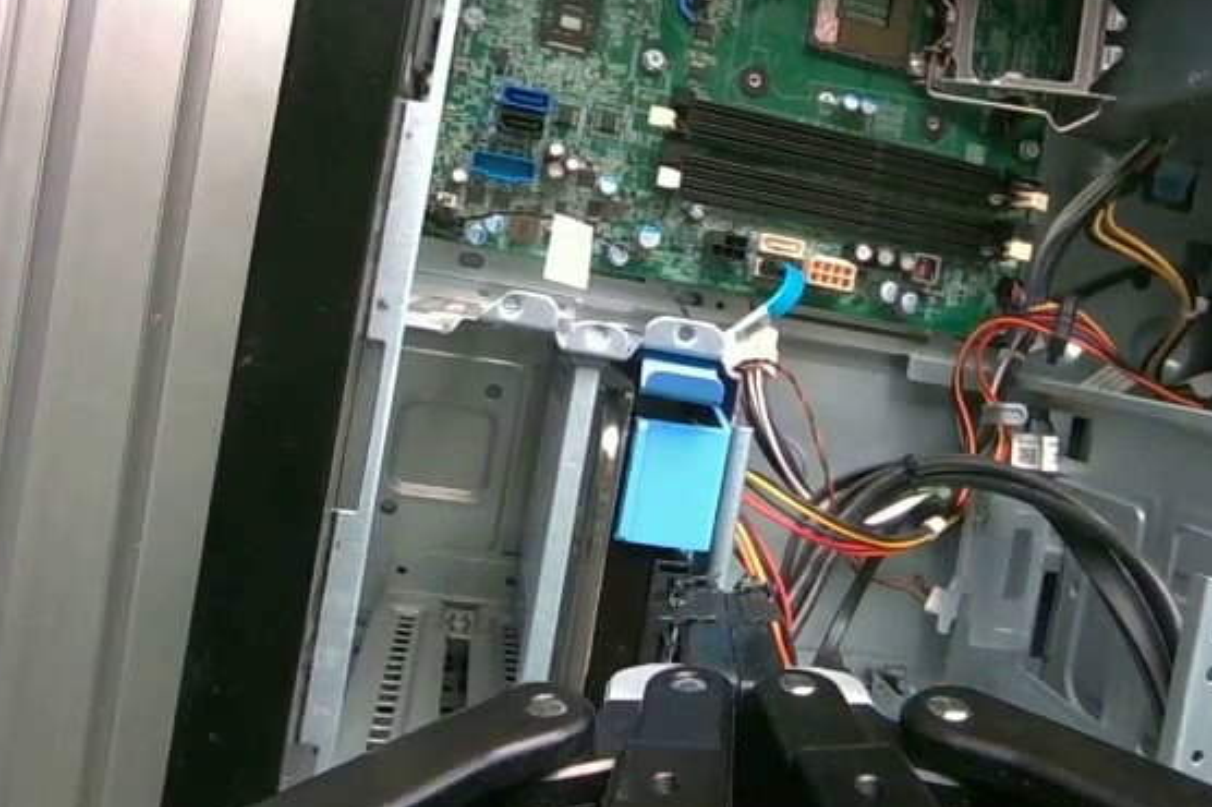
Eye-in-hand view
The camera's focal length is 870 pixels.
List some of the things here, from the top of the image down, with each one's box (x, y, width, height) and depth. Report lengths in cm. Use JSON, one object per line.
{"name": "black RAM slot", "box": [676, 94, 329, 107], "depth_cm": 32.4}
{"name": "black RAM slot", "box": [680, 155, 325, 96], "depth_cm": 32.4}
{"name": "blue plastic latch", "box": [639, 356, 87, 52], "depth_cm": 17.9}
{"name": "blue plastic latch", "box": [617, 410, 115, 142], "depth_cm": 18.5}
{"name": "black cable bundle", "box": [902, 456, 279, 259], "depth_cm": 25.3}

